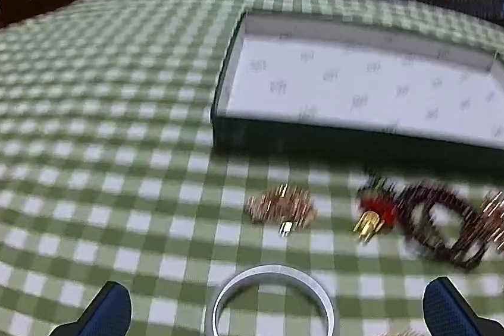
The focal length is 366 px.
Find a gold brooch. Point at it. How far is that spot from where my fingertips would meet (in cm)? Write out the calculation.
Where the fingertips would meet: at (277, 278), depth ≈ 13.1 cm
Gold brooch: at (280, 206), depth ≈ 23.3 cm
Forward = object depth − fingertip depth = 23.3 − 13.1 = 10.2 cm
Right of the fingertips ≈ 0.2 cm
Down from the fingertips ≈ -2.0 cm
Distance = √(forward² + right² + down²) = √(10.2² + 0.2² + (-2.0)²) = 10.4 cm
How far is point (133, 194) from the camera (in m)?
0.23
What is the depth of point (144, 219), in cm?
22.0
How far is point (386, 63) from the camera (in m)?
0.39
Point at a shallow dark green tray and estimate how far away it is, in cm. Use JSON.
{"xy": [377, 147], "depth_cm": 26.1}
